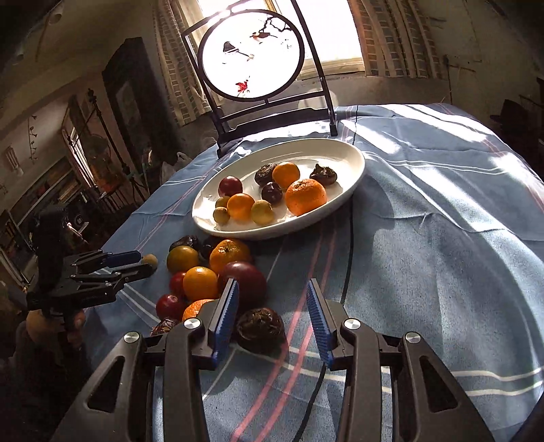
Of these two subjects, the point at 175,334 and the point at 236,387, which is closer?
the point at 175,334

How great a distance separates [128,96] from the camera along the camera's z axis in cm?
117.3

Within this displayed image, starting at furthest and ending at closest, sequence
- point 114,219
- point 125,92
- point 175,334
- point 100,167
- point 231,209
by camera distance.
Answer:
point 114,219
point 100,167
point 125,92
point 231,209
point 175,334

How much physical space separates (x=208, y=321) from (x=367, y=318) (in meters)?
0.110

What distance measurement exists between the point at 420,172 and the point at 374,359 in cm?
28.9

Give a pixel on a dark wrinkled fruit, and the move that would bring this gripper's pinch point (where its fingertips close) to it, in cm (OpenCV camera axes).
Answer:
[259,328], offset (-1.1, 3.0, 0.4)

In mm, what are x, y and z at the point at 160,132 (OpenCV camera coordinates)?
(-937, -822, 1416)

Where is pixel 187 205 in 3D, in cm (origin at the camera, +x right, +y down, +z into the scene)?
(-16.9, -5.2, 38.6)

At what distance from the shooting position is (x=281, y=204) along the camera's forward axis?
0.266 m

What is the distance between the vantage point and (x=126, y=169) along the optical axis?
70.12 inches

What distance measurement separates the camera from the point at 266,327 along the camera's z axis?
0.135 m

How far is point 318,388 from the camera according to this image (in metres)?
0.102

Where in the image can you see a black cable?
(348, 271)

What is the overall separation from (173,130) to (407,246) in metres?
1.857

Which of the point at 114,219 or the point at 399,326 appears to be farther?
the point at 114,219

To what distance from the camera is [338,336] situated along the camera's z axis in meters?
0.074

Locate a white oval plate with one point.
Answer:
(353,169)

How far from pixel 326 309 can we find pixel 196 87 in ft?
4.763

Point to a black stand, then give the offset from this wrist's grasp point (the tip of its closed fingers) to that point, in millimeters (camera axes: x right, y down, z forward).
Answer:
(251, 54), offset (-61, -520, 289)

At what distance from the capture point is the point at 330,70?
88.7 centimetres

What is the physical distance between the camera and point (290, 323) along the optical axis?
0.150 meters
